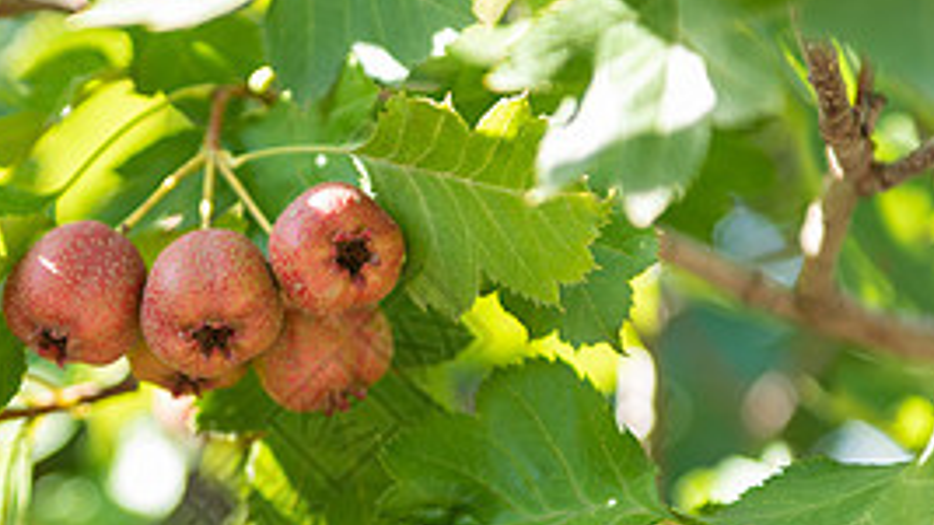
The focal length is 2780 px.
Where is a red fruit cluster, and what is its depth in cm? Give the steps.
Location: (222, 302)
Opposite edges: (5, 306), (397, 281)
Apparent size = √((397 − 5)² + (306 − 281)²) = 393 px
Real size ≈ 4.9 cm
Distance = focal length × real size ÷ apparent size = 2780 × 4.9 ÷ 393 = 34.7 cm
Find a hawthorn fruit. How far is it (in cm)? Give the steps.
Location: (75, 295)
Opposite edges: (36, 351), (120, 232)
Apparent size = √((120 − 36)² + (351 − 232)²) = 146 px
Real size ≈ 1.8 cm
Distance = focal length × real size ÷ apparent size = 2780 × 1.8 ÷ 146 = 34.3 cm
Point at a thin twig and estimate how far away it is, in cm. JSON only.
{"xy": [68, 400], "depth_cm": 40.1}
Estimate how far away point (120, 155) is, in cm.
39.4
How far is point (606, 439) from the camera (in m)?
0.353
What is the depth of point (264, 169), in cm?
37.4
